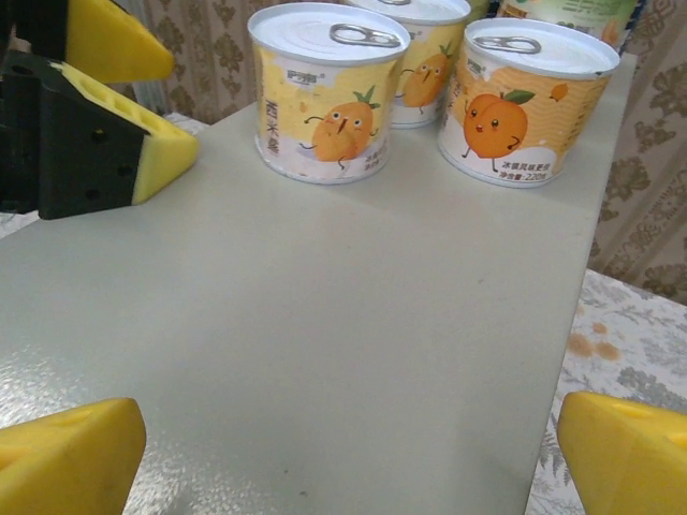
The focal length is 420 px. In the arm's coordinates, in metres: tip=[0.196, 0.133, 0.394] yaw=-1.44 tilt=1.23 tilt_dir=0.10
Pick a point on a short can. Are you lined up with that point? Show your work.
Short can: pixel (435, 21)
Where the gripper would land, going straight down: (341, 470)
Offset right in the image ≈ 0.045 m
Offset up in the image ≈ 0.198 m
Image right, in the arm's axes = (cos(yaw), sin(yaw)) = (cos(-1.44), sin(-1.44)) = (0.130, -0.991)
Image up, in the arm's axes = (-sin(yaw), cos(yaw)) = (0.991, 0.130)
Move = offset right × image right + offset up × image up = 0.045 × (0.130, -0.991) + 0.198 × (0.991, 0.130) = (0.202, -0.019) m
New position = tip + move = (0.196, 0.133) + (0.202, -0.019) = (0.398, 0.114) m
Length of the move = √(0.202² + (-0.019)²) = 0.203 m
Lined up (within 0.02 m)? 0.203 ≥ 0.02, so no
